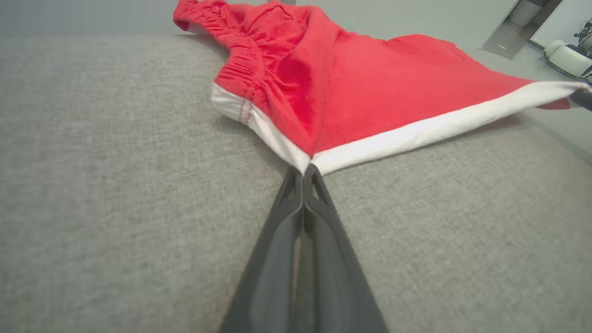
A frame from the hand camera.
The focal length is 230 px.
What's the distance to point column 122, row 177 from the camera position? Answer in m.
0.084
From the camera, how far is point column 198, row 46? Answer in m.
0.162
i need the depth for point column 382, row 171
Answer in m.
0.115
